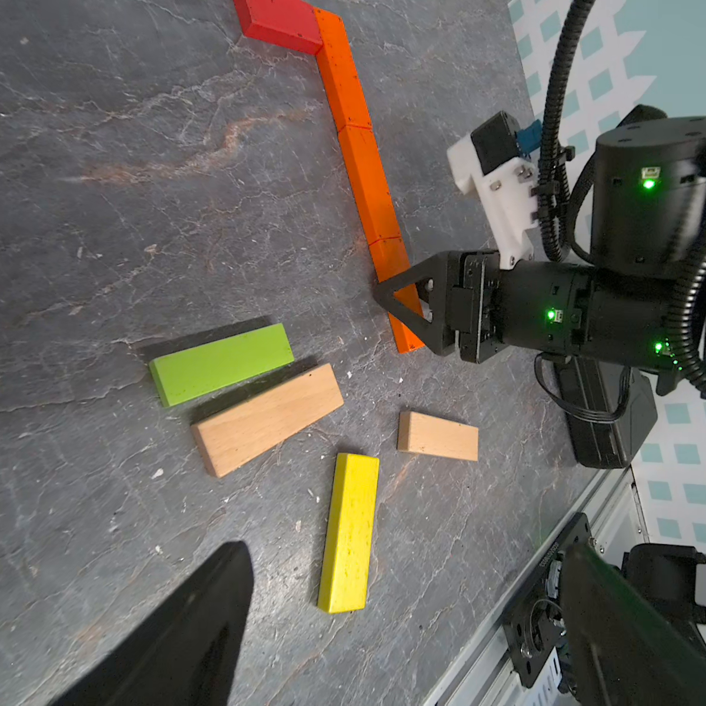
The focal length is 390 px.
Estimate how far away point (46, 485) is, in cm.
17.2
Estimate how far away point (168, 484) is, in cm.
20.4
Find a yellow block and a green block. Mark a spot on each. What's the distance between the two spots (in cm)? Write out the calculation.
Yellow block: pixel (357, 469), depth ≈ 27.0 cm
Green block: pixel (196, 371), depth ≈ 21.1 cm
Gap in the image plane ≈ 10.4 cm
Depth gap = 27.0 - 21.1 = 5.9 cm
Distance = √(gap in the image plane² + depth gap²) = √(10.4² + 5.9²) = 12.0 cm
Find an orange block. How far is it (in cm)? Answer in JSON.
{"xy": [357, 138], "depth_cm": 32.3}
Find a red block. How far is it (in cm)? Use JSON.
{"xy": [278, 23], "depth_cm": 28.4}
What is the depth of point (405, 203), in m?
0.372
